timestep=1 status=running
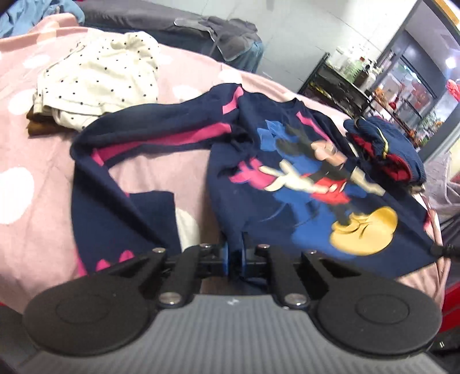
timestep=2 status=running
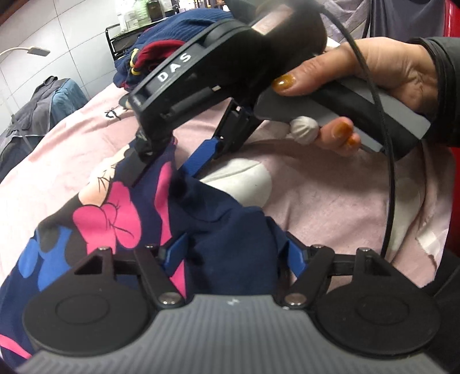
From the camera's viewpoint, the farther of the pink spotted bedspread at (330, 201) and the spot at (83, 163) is the spot at (83, 163).
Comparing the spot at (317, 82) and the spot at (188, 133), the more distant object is the spot at (188, 133).
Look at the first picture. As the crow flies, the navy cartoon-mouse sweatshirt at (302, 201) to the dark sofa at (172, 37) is 98.5 cm.
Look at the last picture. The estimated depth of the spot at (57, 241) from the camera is 17.4 cm.
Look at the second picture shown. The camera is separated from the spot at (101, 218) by 18.2 cm.
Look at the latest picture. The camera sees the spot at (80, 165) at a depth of 30.1 cm.
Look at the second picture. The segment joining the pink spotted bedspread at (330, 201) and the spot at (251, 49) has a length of 13.2 cm.
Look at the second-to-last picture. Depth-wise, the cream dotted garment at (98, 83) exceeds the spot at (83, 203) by 7.1 cm.
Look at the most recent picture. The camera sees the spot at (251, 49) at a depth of 10.4 cm.
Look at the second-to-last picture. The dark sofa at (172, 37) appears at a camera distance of 82.5 cm.
